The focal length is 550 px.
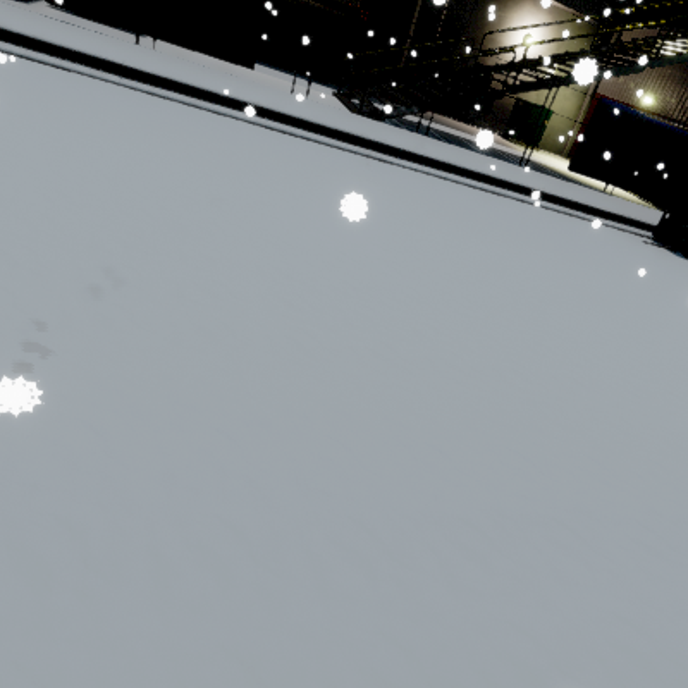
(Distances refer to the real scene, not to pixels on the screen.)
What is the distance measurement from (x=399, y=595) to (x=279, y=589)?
1.78 ft

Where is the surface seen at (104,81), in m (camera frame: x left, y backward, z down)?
(3.73, -9.86, -4.09)

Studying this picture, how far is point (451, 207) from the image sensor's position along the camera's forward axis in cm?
962

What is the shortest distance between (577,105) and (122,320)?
80.9 ft

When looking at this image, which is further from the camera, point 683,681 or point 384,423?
point 384,423

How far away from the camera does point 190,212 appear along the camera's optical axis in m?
5.84

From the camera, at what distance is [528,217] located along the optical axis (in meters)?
10.9

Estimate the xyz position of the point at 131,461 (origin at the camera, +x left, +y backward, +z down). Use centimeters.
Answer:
(100, -271, 58)

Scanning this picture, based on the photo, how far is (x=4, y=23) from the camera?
32.3 feet

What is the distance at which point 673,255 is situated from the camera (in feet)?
40.3

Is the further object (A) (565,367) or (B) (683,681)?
(A) (565,367)

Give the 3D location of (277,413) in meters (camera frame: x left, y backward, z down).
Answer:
(0.38, -3.31, 0.43)

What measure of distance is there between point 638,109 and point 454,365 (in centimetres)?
2092

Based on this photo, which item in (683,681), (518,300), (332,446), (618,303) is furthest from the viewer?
(618,303)

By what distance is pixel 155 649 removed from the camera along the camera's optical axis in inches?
75.9

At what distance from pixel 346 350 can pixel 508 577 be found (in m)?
2.13

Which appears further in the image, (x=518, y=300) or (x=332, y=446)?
(x=518, y=300)

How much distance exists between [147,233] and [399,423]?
2.95m

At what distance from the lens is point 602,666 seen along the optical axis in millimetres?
2247

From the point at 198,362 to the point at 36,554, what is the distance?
5.32 ft

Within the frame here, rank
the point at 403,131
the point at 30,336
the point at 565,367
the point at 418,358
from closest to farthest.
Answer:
the point at 30,336
the point at 418,358
the point at 565,367
the point at 403,131

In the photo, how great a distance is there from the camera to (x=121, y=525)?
7.77ft

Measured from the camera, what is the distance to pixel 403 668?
2.05m
